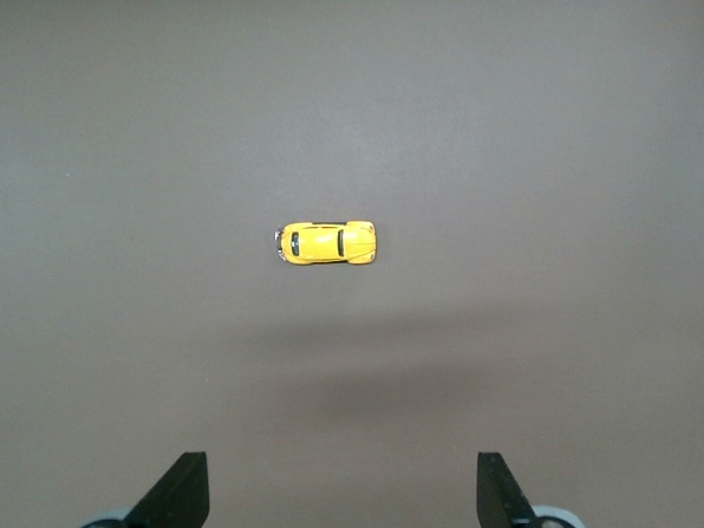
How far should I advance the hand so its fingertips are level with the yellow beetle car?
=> 13.5 in
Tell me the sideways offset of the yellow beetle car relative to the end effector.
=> 2.5 in left
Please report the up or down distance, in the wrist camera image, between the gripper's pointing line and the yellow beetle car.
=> 3.2 in up
